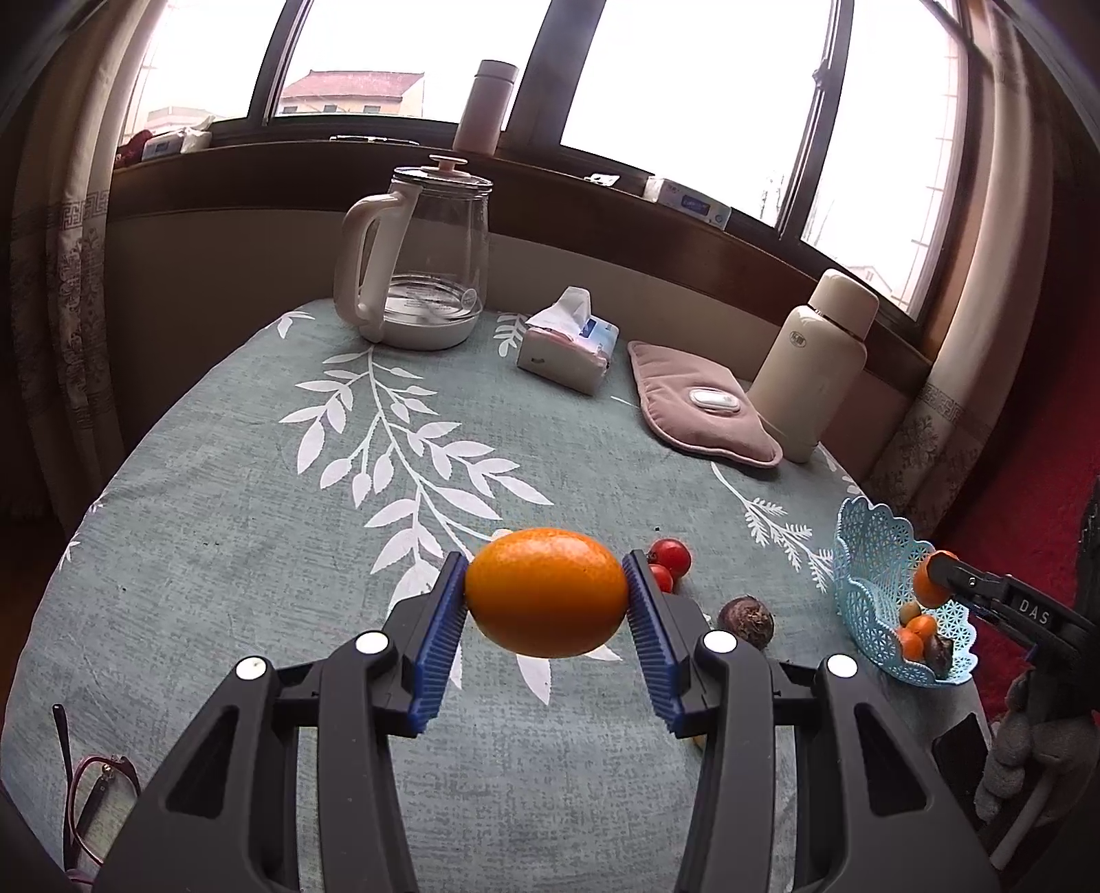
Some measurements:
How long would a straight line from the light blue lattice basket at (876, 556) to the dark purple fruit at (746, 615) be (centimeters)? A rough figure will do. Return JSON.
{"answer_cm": 24}
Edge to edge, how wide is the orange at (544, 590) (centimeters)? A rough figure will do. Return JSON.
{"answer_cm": 4}
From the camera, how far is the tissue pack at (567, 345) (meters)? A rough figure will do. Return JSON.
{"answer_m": 0.43}
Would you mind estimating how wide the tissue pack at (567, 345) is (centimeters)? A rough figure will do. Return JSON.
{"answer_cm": 10}
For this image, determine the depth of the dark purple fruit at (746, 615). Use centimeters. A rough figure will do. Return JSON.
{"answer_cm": 23}
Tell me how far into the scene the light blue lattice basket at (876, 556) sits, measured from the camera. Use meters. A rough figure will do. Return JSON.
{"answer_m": 0.33}
